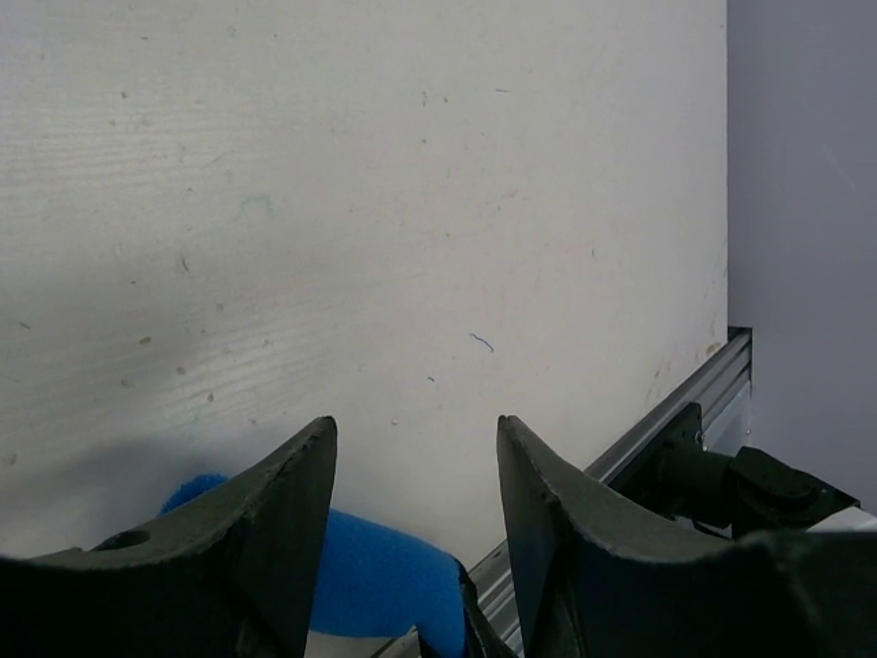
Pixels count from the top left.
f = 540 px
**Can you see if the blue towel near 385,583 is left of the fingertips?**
Yes

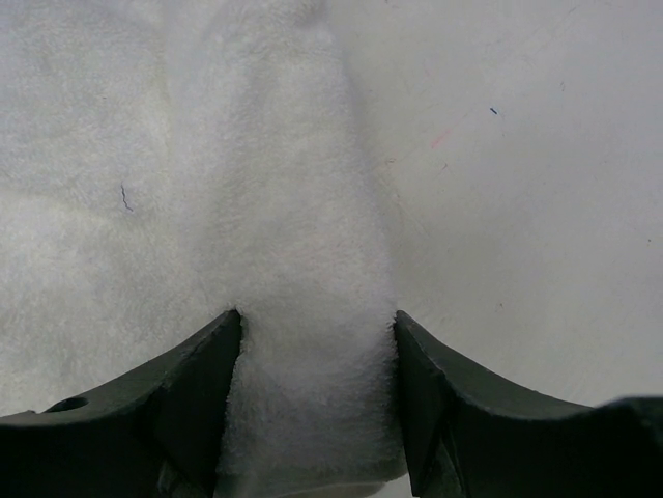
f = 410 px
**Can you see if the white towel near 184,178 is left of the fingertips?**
Yes

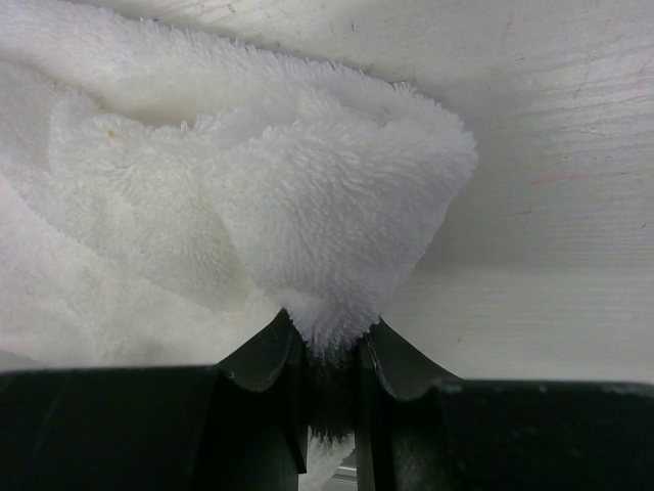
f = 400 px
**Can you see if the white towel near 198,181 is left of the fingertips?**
Yes

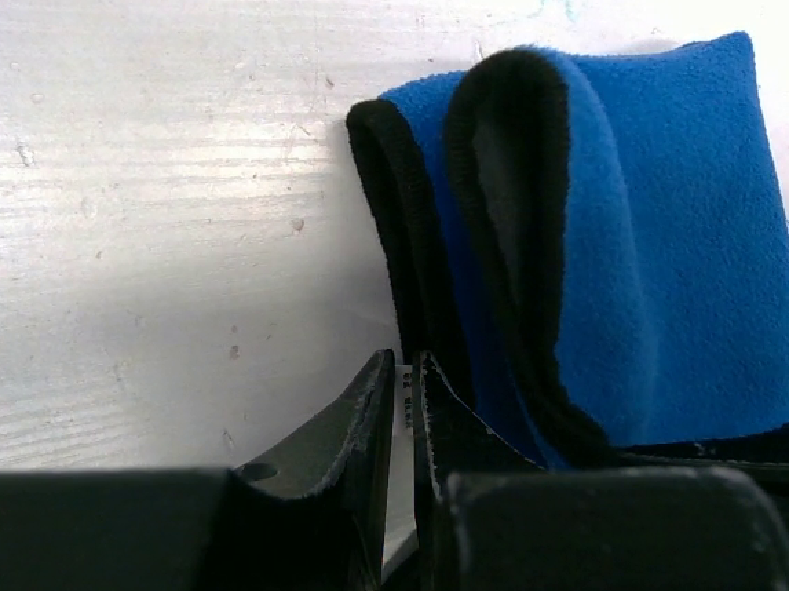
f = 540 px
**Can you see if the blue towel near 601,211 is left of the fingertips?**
No

